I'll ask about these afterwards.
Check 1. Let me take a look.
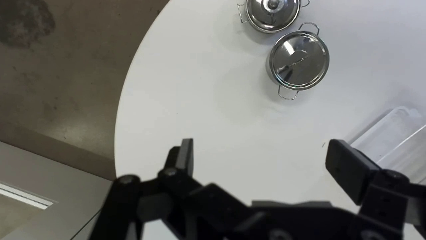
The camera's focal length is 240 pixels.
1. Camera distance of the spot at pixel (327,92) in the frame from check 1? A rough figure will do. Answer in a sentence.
The spot at pixel (327,92) in the frame from check 1 sits about 482 millimetres away.
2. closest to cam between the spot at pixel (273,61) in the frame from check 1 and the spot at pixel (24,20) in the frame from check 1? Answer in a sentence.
The spot at pixel (273,61) in the frame from check 1 is closest.
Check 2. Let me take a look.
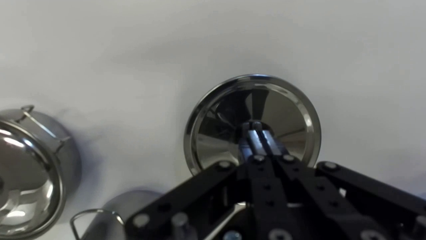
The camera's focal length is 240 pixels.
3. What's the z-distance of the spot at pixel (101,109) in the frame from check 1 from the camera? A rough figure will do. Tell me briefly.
About 1253 millimetres from the camera.
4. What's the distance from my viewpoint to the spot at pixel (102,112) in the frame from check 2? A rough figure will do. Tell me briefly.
194 millimetres.
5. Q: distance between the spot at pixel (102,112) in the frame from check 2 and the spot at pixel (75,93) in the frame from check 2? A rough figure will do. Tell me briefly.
Looks like 25 millimetres.
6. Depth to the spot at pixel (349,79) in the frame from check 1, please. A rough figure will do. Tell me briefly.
477 millimetres, roughly.
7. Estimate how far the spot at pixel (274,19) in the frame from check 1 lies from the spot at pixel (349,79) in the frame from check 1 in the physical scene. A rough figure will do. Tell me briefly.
Roughly 190 millimetres in a straight line.
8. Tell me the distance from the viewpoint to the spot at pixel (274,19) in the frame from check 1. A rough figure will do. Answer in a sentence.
The camera is 441 millimetres from the spot at pixel (274,19) in the frame from check 1.
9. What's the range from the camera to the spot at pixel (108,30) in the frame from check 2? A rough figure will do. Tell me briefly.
178 millimetres.
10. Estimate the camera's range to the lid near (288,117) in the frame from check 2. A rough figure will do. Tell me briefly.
Close to 179 millimetres.
